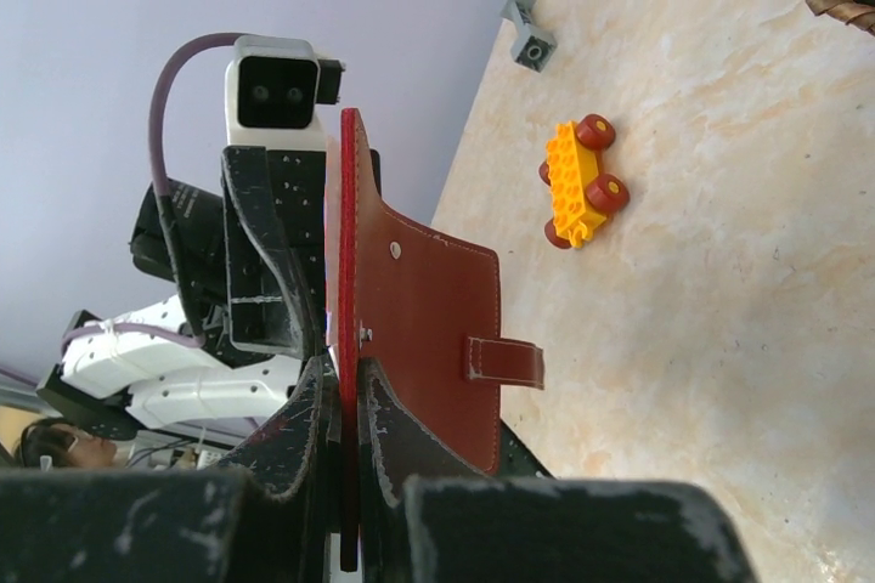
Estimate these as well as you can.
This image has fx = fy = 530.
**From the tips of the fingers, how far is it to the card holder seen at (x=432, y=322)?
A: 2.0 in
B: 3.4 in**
A

